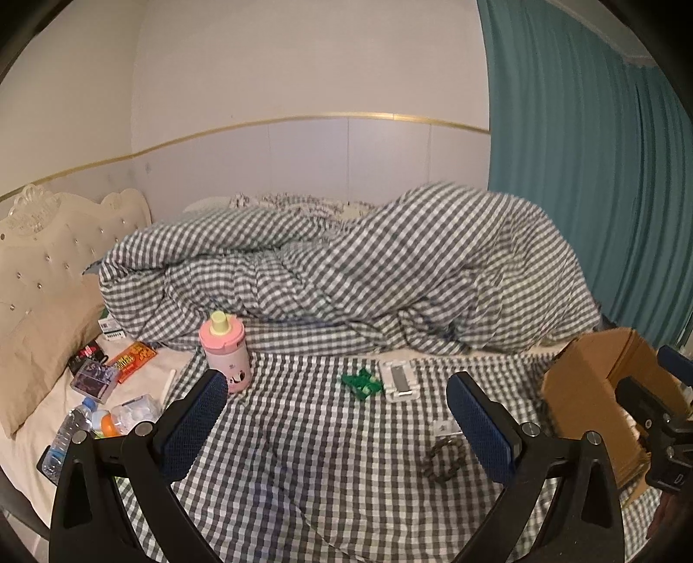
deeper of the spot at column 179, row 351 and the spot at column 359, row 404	The spot at column 179, row 351.
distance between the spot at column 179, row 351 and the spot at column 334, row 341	0.373 m.
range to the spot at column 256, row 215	0.586 m.
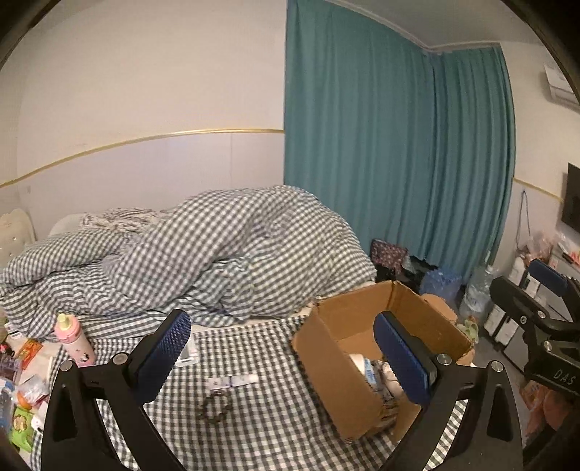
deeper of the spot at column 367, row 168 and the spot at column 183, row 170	The spot at column 367, row 168.
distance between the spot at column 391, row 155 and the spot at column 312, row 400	1.903 m.
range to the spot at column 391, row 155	1.641 m.
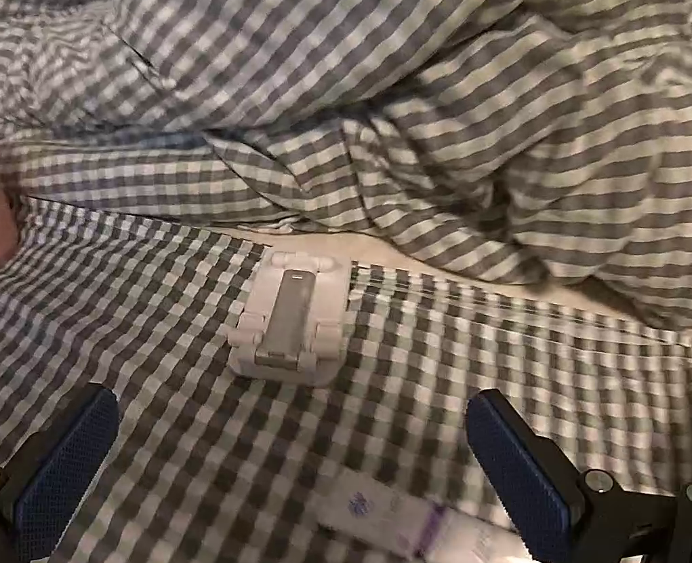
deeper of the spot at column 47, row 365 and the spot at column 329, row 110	The spot at column 329, row 110.
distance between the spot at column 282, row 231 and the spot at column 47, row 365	0.205 m.
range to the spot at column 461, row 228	0.295 m.
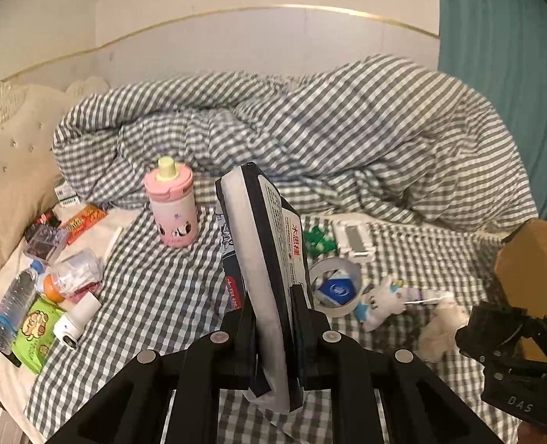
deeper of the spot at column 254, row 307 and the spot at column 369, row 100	The spot at column 369, row 100.
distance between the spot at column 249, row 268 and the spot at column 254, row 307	0.016 m.
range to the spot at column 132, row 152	0.455 m.
